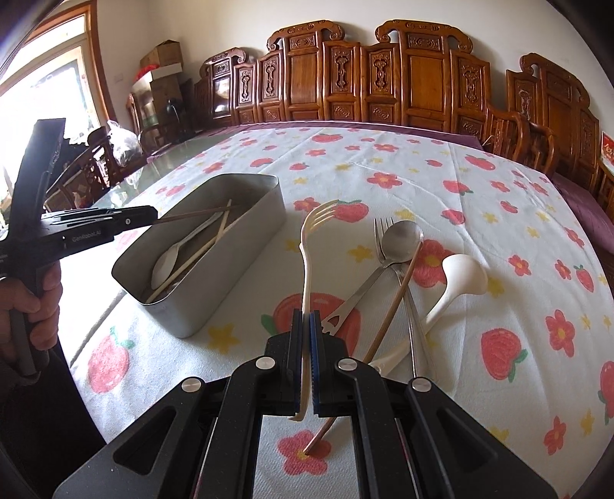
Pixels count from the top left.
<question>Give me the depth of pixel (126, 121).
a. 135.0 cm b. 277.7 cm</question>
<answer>a</answer>
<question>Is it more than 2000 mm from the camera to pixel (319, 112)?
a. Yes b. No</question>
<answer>b</answer>
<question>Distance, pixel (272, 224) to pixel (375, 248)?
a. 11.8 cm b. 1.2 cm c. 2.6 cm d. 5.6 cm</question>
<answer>a</answer>
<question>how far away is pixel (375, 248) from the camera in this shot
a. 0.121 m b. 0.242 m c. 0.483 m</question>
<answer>b</answer>
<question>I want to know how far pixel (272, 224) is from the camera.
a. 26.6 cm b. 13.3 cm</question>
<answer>a</answer>
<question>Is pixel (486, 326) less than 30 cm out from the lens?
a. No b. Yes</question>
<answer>b</answer>
